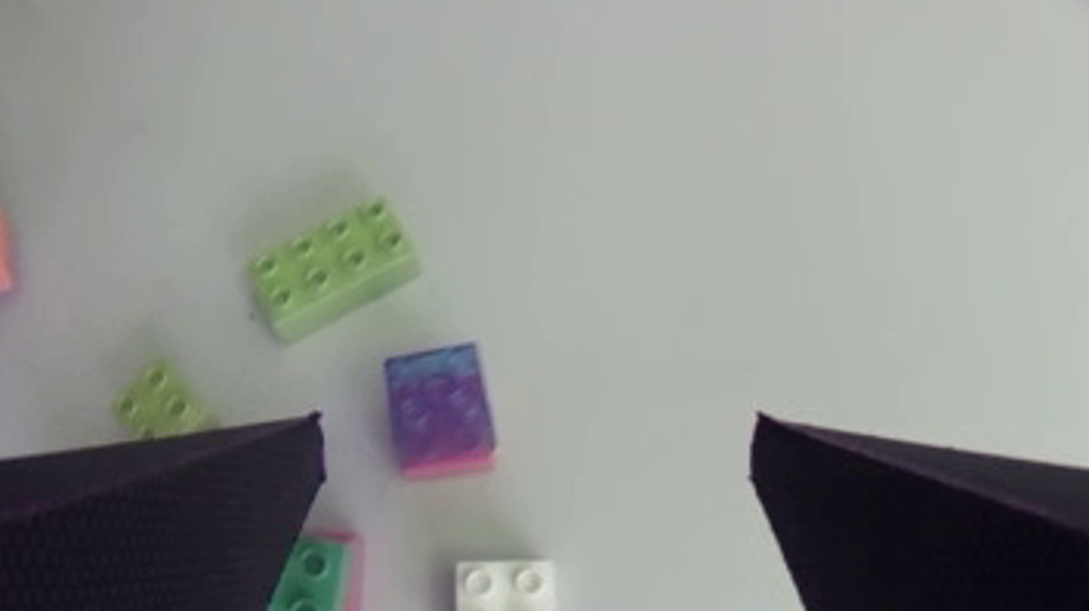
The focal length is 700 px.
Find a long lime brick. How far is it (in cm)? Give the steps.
Location: (331, 266)
Endpoints: (258, 308), (403, 232)
Apparent span = sqrt((403 - 258)**2 + (308 - 232)**2) = 164 px
Physical span ~ 6.4 cm
Distance from the camera = focal length * physical span / apparent span = 700 * 6.4 / 164 = 27.3 cm
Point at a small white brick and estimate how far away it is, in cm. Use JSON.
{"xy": [510, 609], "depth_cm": 20.3}
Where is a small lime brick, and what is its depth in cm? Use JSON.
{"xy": [158, 396], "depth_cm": 22.9}
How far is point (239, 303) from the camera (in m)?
0.27
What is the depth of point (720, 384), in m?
0.27
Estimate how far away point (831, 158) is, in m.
0.33
